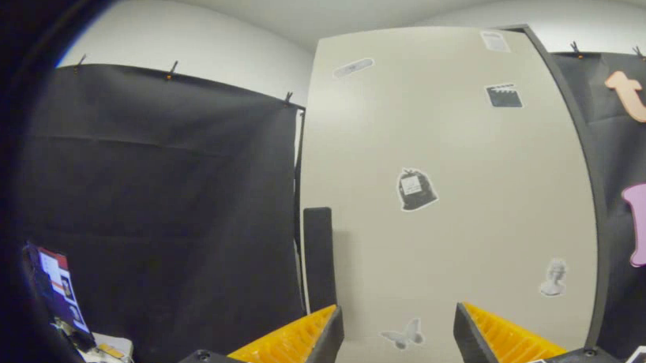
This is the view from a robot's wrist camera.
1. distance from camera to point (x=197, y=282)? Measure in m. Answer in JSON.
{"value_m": 0.667}
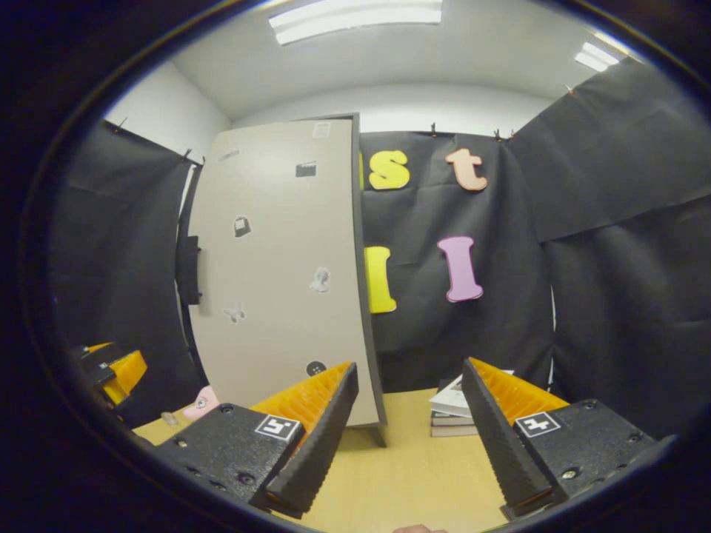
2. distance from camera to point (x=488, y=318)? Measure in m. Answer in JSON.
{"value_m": 0.732}
